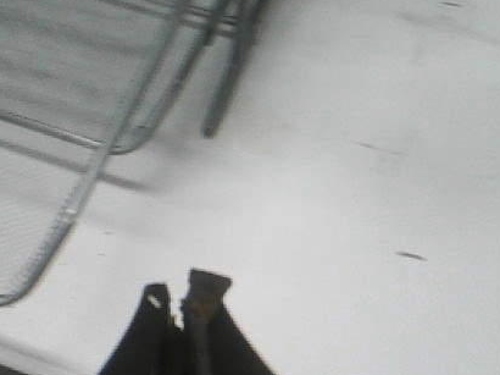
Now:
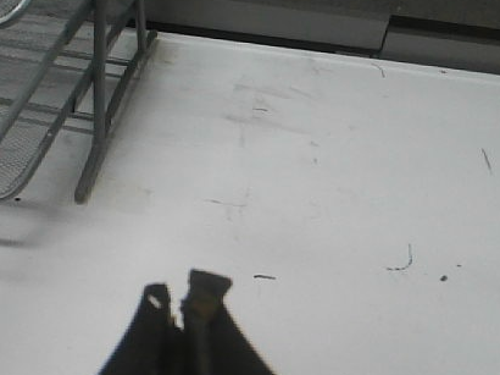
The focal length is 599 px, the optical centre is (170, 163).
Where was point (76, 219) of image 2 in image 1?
[202, 158]
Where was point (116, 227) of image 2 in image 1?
[246, 174]
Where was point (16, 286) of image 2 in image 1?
[135, 239]
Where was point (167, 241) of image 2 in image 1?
[303, 199]
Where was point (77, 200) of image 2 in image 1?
[205, 135]
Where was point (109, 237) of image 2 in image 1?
[237, 187]
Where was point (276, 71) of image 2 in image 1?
out of view
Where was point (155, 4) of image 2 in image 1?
out of view
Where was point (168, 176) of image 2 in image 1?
[315, 105]
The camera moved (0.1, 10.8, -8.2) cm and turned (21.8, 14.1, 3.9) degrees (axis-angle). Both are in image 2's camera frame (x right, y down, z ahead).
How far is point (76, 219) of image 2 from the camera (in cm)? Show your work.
Same point in image 1: (202, 158)
Lens distortion: small
Without the rotation = (202, 158) rotated by (-21.8, -14.1, -3.9) degrees = (56, 403)
Parallax in y = 403 - 219 = 184 px
Pixels from centre = 403 - 163 = 240 px
Depth = (focal length × move down - pixels from centre × move ahead) / parallax = (599 × 10.8 - 240 × (-8.2)) / 184 = (6469.2 - (-1968)) / 184 = 8437.2 / 184 = 45.9 cm
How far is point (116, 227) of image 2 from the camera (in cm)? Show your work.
Same point in image 1: (246, 174)
Lens distortion: small
Without the rotation = (246, 174) rotated by (-21.8, -14.1, -3.9) degrees = (105, 416)
Parallax in y = 416 - 227 = 189 px
Pixels from centre = 416 - 163 = 253 px
Depth = (focal length × move down - pixels from centre × move ahead) / parallax = (599 × 10.8 - 253 × (-8.2)) / 189 = (6469.2 - (-2074.6)) / 189 = 8543.8 / 189 = 45.2 cm
